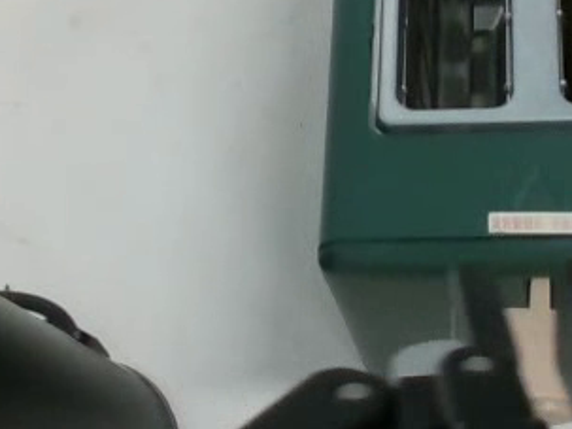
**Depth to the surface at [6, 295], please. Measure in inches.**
Approx. 18.9 inches

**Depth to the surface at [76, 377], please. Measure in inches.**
Approx. 14.9 inches

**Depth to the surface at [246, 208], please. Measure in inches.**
Approx. 19.9 inches

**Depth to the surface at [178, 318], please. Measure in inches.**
Approx. 19.3 inches

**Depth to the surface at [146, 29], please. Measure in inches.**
Approx. 22.0 inches

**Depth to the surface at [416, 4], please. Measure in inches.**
Approx. 15.2 inches

